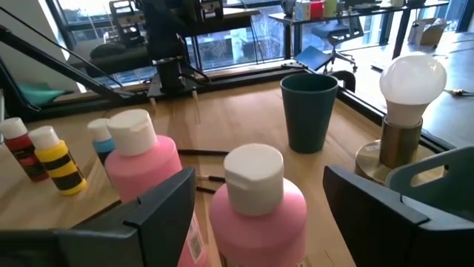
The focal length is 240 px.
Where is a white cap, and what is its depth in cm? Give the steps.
Pixel: (254, 160)
Edge pixels: (253, 144), (253, 215)
Size in pixels = 215 - 144 = 71 px
Real size: about 3.1 cm
Distance from the camera = focal length * real size / size in pixels = 240 * 3.1 / 71 = 10.5 cm
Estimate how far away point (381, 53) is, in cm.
357.0
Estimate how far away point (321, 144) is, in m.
0.368
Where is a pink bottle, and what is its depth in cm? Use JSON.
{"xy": [257, 212], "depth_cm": 10.3}
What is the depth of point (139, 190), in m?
0.159
